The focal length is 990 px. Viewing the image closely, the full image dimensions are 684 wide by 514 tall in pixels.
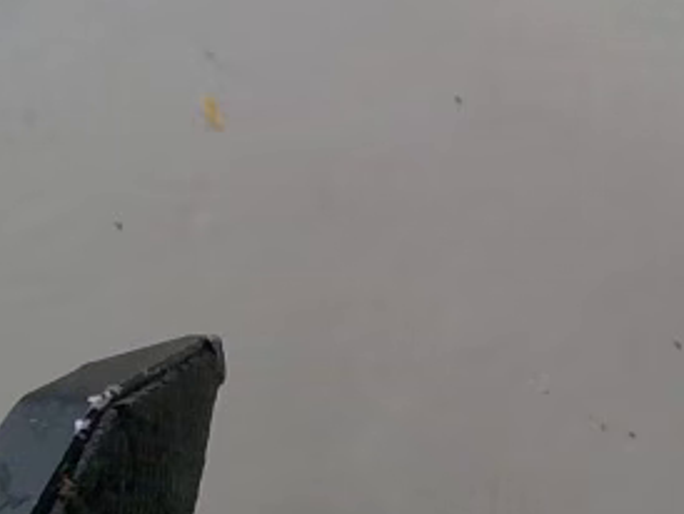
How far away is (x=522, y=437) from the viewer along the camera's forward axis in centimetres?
14.8

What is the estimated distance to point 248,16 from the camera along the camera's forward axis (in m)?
0.179

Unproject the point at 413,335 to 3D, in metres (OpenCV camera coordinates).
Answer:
(0.011, 0.012, 0.154)

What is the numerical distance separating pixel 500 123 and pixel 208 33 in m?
0.054

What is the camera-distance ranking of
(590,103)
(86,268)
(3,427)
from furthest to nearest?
(590,103), (86,268), (3,427)

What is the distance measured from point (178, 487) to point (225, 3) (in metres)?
0.110

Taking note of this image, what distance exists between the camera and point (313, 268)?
0.155m

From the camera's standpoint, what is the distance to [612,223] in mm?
177

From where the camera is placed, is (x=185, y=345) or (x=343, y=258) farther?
(x=343, y=258)

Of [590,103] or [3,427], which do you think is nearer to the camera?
[3,427]

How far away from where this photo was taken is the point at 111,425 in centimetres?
7.7

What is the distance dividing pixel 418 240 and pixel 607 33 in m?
0.073

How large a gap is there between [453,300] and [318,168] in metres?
0.032

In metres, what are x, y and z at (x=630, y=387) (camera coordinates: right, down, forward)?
(0.048, 0.022, 0.159)

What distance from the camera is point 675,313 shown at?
0.170m

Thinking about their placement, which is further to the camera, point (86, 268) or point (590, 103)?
point (590, 103)

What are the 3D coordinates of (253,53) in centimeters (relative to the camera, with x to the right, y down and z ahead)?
(-1.5, -3.5, 17.5)

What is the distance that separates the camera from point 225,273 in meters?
0.151

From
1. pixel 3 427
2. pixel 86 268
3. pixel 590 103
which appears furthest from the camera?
pixel 590 103

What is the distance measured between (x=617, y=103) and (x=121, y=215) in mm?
100

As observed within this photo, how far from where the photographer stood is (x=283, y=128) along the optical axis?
0.169 meters

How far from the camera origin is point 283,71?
17.5 centimetres
